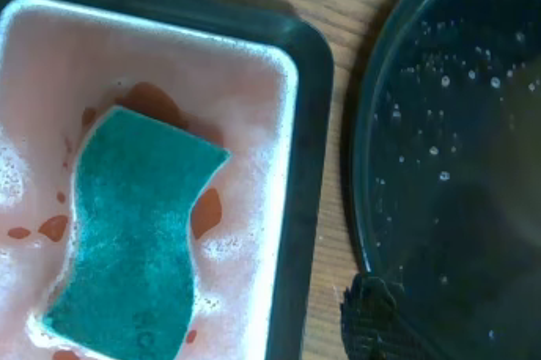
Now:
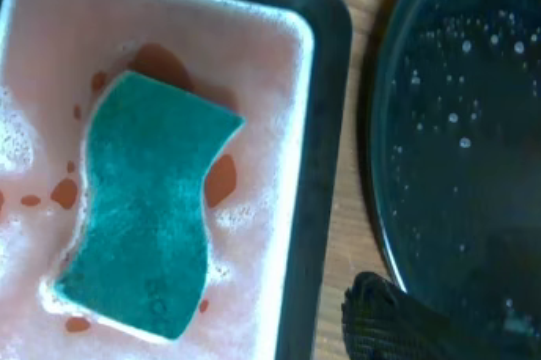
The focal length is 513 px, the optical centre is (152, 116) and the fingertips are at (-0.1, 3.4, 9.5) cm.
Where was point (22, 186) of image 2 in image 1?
[11, 218]
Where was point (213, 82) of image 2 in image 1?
[200, 117]
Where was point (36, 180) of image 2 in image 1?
[26, 212]
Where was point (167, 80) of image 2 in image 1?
[155, 115]
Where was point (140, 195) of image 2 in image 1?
[128, 228]
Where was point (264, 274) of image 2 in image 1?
[251, 306]
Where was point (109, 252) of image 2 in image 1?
[97, 285]
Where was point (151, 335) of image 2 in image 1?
out of view
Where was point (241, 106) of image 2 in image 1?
[227, 140]
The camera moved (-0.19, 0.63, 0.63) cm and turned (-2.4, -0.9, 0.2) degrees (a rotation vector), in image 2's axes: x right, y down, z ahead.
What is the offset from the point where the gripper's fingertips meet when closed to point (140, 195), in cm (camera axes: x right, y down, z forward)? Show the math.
Same point in image 1: (128, 228)
Lens distortion: small, but the parallax is too slight for a reliable depth
Depth by eye ≈ 24.5 cm
Right of the camera = (x - centre x) × depth / focal length = (140 - 152) × 24.5 / 513 = -0.6 cm
Down from the camera = (y - centre y) × depth / focal length = (195 - 116) × 24.5 / 513 = 3.8 cm
From the fingertips = (right, down, depth) - fingertips = (-0.6, 3.8, 24.5) - (-0.1, 3.4, 9.5) = (-0.5, 0.4, 15.0) cm
If I closed now, would that point be between the fingertips? no
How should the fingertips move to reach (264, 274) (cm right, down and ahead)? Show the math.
Same point in image 1: (251, 306)
Lens distortion: small
With the camera's turn undone = (251, 306) rotated by (2.4, 0.9, -0.2) degrees = (259, 282)
Disparity in y = 282 - 274 = 8 px, too small to triangulate
Depth by eye ≈ 26.6 cm
Right of the camera = (x - centre x) × depth / focal length = (264 - 152) × 26.6 / 513 = 5.8 cm
Down from the camera = (y - centre y) × depth / focal length = (274 - 116) × 26.6 / 513 = 8.2 cm
From the fingertips = (right, down, depth) - fingertips = (5.8, 8.2, 26.6) - (-0.1, 3.4, 9.5) = (5.9, 4.8, 17.1) cm
If I closed now, would that point be between the fingertips? no
